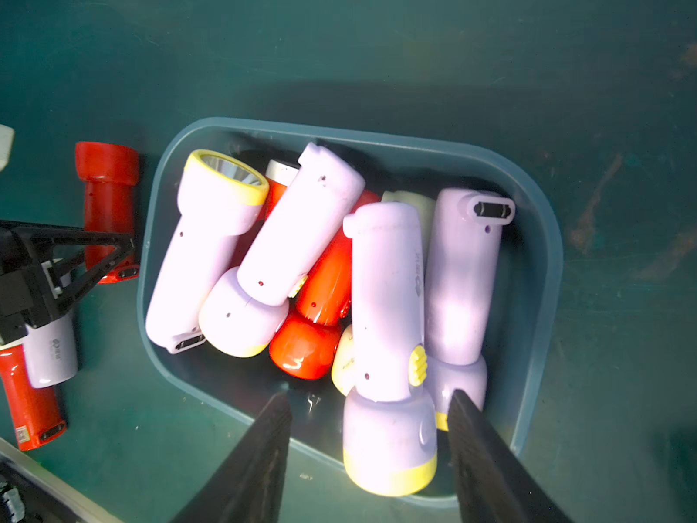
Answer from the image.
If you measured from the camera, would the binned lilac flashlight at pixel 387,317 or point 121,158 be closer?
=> The binned lilac flashlight at pixel 387,317, I think.
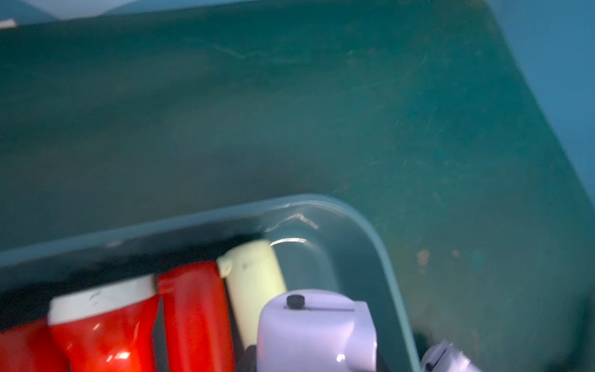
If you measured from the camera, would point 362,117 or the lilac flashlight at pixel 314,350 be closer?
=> The lilac flashlight at pixel 314,350, I think.
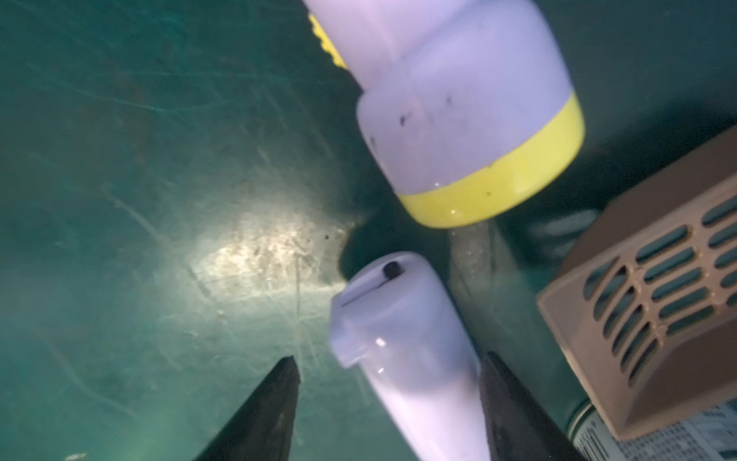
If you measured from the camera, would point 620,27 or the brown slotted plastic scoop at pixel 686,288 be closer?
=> Point 620,27, I think.
